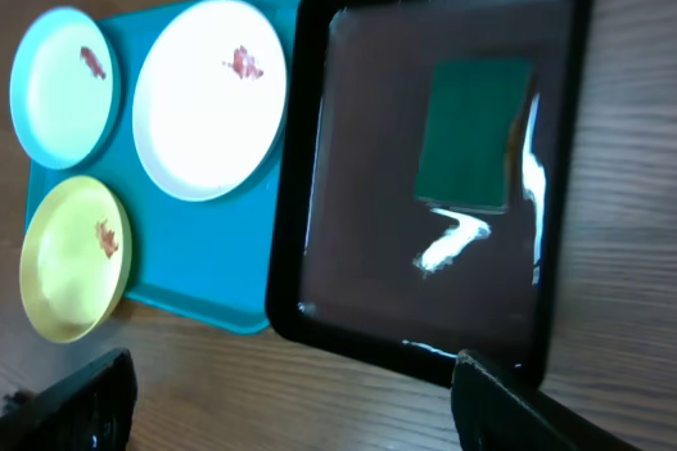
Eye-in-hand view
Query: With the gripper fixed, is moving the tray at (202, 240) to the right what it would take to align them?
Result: Yes
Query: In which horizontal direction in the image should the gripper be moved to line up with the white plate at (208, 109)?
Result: Left
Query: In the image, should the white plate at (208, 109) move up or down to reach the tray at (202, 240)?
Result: Down
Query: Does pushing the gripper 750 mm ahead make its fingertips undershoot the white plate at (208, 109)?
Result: No
